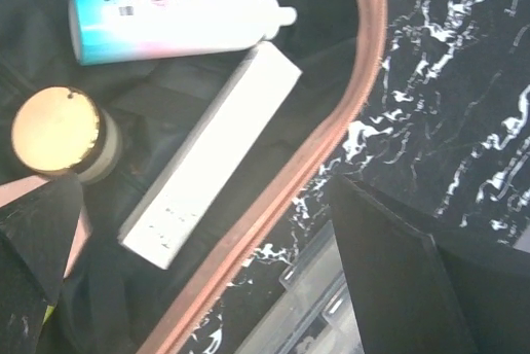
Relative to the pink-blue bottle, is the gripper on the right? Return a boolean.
true
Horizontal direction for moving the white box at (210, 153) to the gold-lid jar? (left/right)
left
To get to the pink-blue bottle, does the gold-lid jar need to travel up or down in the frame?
up
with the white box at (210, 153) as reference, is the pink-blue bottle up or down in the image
up
